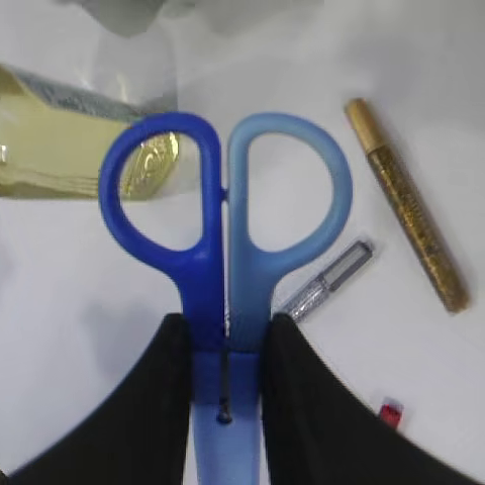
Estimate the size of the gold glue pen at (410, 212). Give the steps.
Physical size ~ 13.0 cm
Edges: (353, 100), (461, 309)
Size in pixels = sqrt((461 - 353)**2 + (309 - 100)**2) = 235 px
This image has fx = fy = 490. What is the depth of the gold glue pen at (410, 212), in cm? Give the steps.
Depth = focal length * physical size / size in pixels = 490 * 13.0 / 235 = 27.1 cm
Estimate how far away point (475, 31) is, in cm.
26.6
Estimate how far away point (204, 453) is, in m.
0.119
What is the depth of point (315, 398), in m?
0.081
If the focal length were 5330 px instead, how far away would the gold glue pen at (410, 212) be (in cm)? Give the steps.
Depth = focal length * physical size / size in pixels = 5330 * 13.0 / 235 = 294.9 cm
